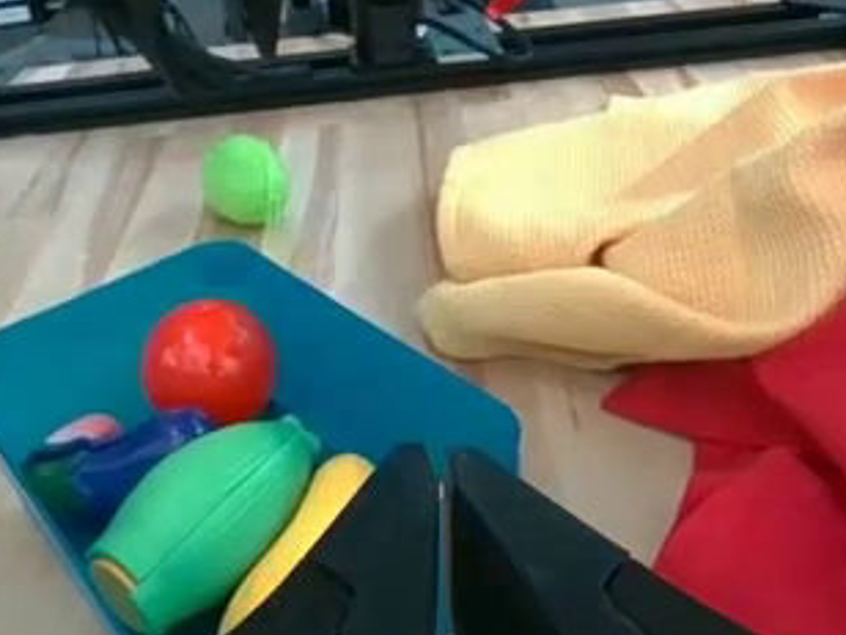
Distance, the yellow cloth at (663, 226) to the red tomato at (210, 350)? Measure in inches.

It's about 7.4 in.

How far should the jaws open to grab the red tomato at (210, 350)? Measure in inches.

About 1.9 in across.

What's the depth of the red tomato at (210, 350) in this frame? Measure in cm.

I'd estimate 33.1 cm.

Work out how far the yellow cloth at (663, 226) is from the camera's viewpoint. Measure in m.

Its depth is about 0.362 m.

